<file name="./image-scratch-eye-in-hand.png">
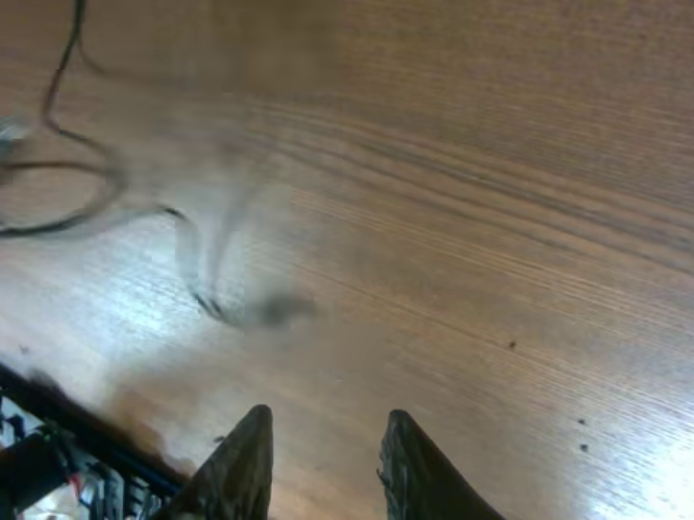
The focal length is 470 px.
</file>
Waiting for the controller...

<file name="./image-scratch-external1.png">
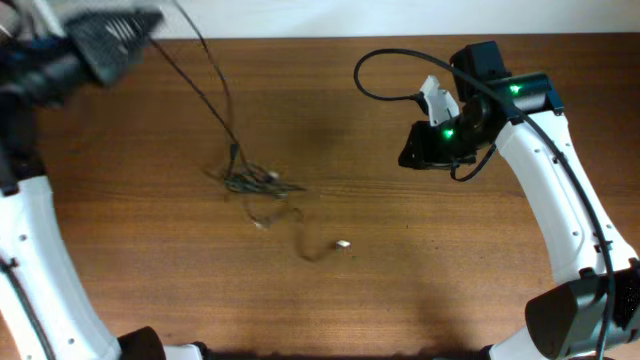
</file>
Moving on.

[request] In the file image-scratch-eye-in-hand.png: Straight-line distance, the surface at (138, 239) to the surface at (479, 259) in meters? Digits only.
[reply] 0.282
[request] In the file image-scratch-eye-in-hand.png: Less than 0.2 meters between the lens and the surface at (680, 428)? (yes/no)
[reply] No.
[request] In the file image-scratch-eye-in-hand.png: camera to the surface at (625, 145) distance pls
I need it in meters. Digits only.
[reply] 0.235
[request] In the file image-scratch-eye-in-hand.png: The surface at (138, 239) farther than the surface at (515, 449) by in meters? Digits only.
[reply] 0.100
